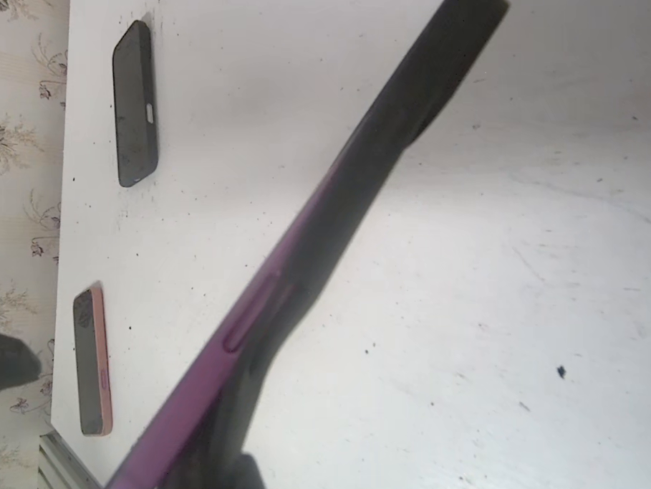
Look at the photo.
Question: in the picture how much farther away the point at (x=526, y=241) is than the point at (x=334, y=184)
A. 11.5 cm
B. 5.4 cm
Answer: A

Question: in the picture how much farther away the point at (x=273, y=482) is than the point at (x=566, y=100)
A. 5.8 cm
B. 11.0 cm
C. 1.6 cm
D. 3.1 cm
Answer: B

Question: in the picture how much farther away the point at (x=437, y=464) is than the point at (x=605, y=408)
A. 4.2 cm
B. 2.9 cm
Answer: A

Question: what is distance of the point at (x=381, y=26) to the camera
A. 26.0 cm
B. 52.9 cm
C. 107.7 cm
D. 12.8 cm
Answer: A

Question: In three-dimensional space, how far apart are the point at (x=273, y=482) and the point at (x=526, y=241)?
A. 33.0 cm
B. 52.9 cm
C. 84.8 cm
D. 20.5 cm
Answer: D

